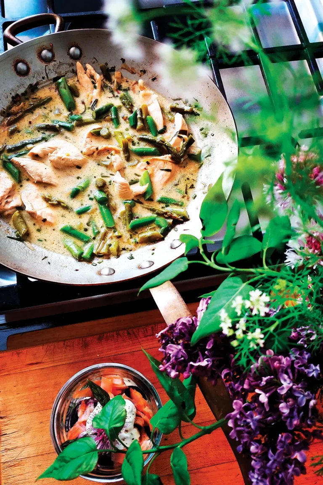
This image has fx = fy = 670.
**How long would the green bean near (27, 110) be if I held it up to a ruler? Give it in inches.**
around 2.8 in

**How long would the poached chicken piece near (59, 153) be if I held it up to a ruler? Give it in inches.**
around 2.9 in

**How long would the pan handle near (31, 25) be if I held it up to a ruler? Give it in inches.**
around 3.1 in

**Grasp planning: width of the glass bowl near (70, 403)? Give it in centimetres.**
11.6 cm or so.

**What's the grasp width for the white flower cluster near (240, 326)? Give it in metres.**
I'd estimate 0.037 m.

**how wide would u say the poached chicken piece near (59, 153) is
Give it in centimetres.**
3.8 cm

